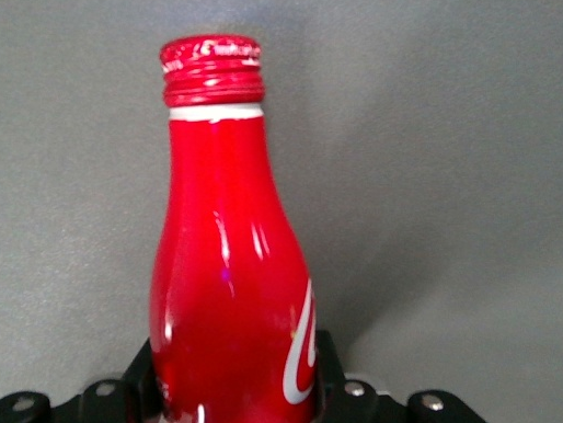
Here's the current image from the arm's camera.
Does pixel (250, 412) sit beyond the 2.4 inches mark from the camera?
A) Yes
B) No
A) Yes
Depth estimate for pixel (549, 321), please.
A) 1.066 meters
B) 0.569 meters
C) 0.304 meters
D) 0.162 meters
D) 0.162 meters
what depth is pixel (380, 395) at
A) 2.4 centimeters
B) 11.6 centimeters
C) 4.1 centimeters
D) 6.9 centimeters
B) 11.6 centimeters
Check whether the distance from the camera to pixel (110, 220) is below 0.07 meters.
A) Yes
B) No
B) No
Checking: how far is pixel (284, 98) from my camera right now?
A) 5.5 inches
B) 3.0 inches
A) 5.5 inches
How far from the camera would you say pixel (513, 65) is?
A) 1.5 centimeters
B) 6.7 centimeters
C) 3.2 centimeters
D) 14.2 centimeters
D) 14.2 centimeters
